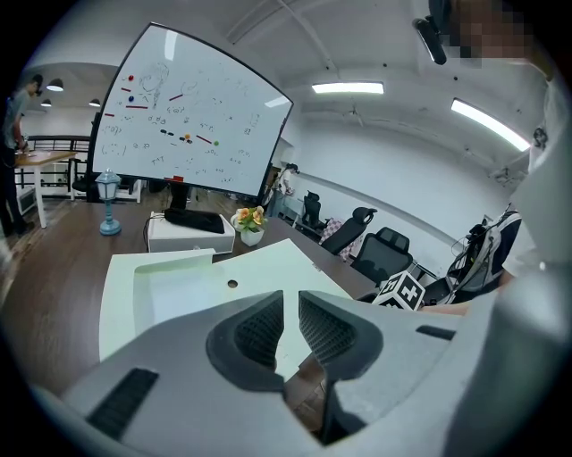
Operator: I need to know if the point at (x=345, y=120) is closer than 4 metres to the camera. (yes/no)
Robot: Yes.
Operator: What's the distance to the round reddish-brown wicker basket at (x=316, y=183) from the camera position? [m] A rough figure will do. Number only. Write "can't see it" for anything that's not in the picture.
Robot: can't see it
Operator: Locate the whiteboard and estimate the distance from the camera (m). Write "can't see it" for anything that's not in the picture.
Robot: (x=189, y=116), 0.5 metres
